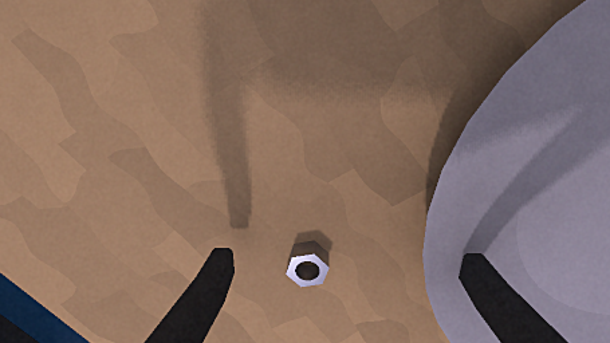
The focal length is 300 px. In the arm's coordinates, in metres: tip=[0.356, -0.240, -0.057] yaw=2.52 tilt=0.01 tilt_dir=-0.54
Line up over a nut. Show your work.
Nut: pixel (307, 271)
Spot straight below the gripper: (344, 238)
Offset right in the image ~ -0.019 m
Offset up in the image ~ -0.018 m
Image right, in the arm's axes = (cos(yaw), sin(yaw)) = (cos(2.52), sin(2.52)) = (-0.813, 0.582)
Image up, in the arm's axes = (-sin(yaw), cos(yaw)) = (-0.582, -0.813)
Move = offset right * image right + offset up * image up = -0.019 * (-0.813, 0.582) + (-0.018) * (-0.582, -0.813) = (0.026, 0.004) m
Goal = tip + move = (0.356, -0.240) + (0.026, 0.004) = (0.382, -0.236) m
Length of the move = sqrt(0.026**2 + 0.004**2) = 0.026 m
Lined up before moving (within 0.02 m)? 0.026 >= 0.02, so no
